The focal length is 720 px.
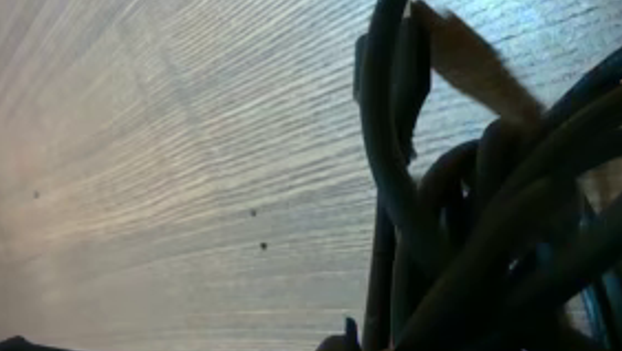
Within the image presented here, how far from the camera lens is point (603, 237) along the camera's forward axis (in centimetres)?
7.4

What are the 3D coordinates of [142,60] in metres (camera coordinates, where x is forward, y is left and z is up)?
(0.349, 0.078, 0.055)

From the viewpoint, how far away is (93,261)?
49.1 cm

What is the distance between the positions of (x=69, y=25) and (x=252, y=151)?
176 millimetres

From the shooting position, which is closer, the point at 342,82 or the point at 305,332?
the point at 342,82

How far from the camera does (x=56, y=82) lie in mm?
451

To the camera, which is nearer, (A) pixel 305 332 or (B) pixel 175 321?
(A) pixel 305 332

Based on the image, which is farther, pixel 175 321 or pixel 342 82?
pixel 175 321

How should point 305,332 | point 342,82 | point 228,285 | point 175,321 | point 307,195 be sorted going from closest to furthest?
point 342,82 < point 307,195 < point 305,332 < point 228,285 < point 175,321

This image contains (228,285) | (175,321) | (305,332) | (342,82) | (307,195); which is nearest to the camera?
(342,82)

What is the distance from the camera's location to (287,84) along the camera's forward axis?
0.259 meters

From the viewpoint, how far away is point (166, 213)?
37.7 cm

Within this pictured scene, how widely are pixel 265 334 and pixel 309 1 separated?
15.8 centimetres

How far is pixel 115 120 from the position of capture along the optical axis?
395 millimetres

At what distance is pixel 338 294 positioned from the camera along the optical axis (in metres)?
0.272

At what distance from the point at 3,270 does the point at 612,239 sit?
2.339ft

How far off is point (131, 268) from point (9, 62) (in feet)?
0.595

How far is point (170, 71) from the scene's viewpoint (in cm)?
32.9

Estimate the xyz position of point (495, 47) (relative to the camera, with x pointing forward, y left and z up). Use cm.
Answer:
(18.0, -4.8, 3.3)

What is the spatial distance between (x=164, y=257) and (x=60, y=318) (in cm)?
24.0

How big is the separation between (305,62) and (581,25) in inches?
4.34

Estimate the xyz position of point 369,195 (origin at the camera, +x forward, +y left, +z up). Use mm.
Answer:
(240, -20, -6)

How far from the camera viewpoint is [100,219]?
1.502 feet
